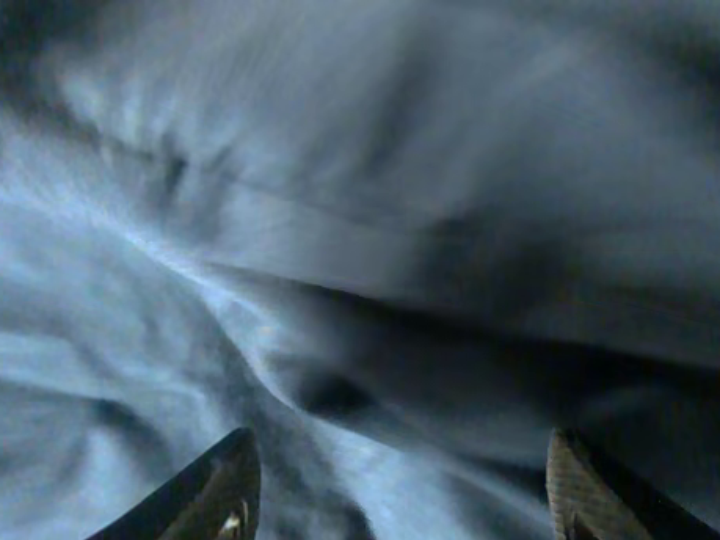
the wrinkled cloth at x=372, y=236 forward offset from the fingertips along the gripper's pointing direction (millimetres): 47
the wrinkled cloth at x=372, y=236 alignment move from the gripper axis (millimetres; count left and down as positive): (+7, -29)
